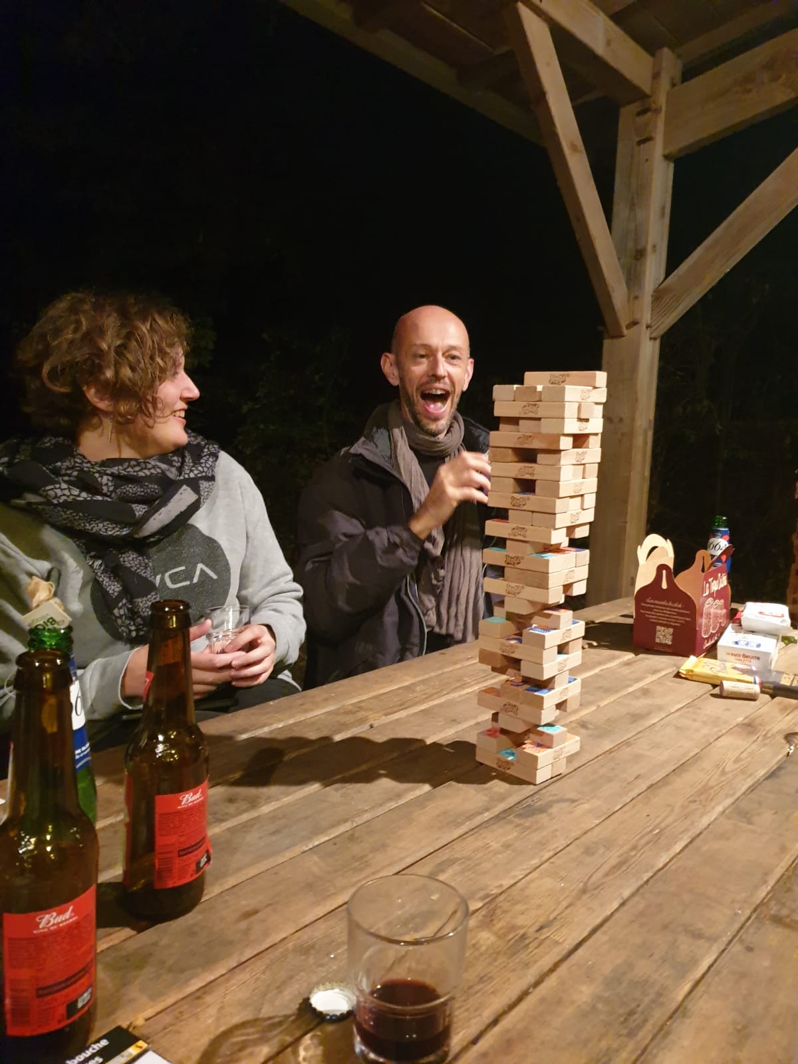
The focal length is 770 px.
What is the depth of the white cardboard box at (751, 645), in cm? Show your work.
Edge pixels: (718, 640), (777, 657)
Actual span ≈ 13.6 cm
Span in pixels = √((777 − 718)² + (657 − 640)²) = 61 px
Distance = focal length × actual span / span in pixels = 770 × 13.6 / 61 = 171.7 cm
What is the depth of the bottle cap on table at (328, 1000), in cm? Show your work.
Edge pixels: (308, 1002), (354, 1002)
Actual span ≈ 4.2 cm
Span in pixels = 354 − 308 = 46 px
Distance = focal length × actual span / span in pixels = 770 × 4.2 / 46 = 70.3 cm
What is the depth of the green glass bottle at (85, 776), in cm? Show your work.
Edge pixels: (54, 622), (86, 815)
Actual span ≈ 20.2 cm
Span in pixels = √((86 − 54)² + (815 − 622)²) = 196 px
Distance = focal length × actual span / span in pixels = 770 × 20.2 / 196 = 79.4 cm
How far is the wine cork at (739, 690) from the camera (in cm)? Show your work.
Edge pixels: (718, 689), (760, 692)
Actual span ≈ 8.6 cm
Span in pixels = √((760 − 718)² + (692 − 689)²) = 42 px
Distance = focal length × actual span / span in pixels = 770 × 8.6 / 42 = 157.7 cm
